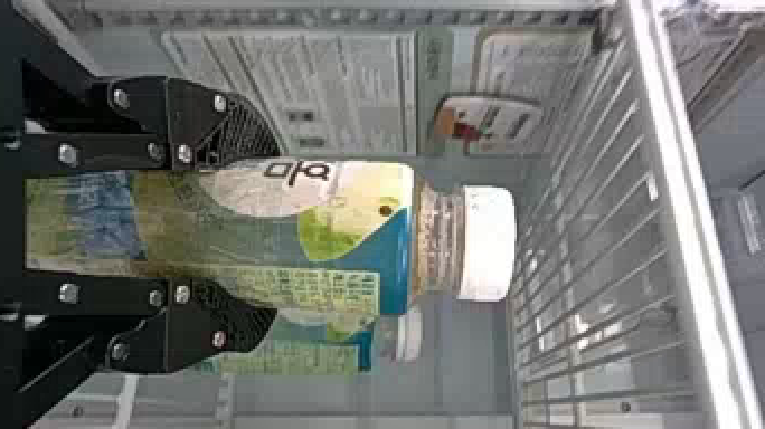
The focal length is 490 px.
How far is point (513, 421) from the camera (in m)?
0.451
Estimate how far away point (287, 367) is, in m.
0.325
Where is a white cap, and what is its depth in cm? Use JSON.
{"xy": [488, 202], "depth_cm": 16.2}
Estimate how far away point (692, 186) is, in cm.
17.0
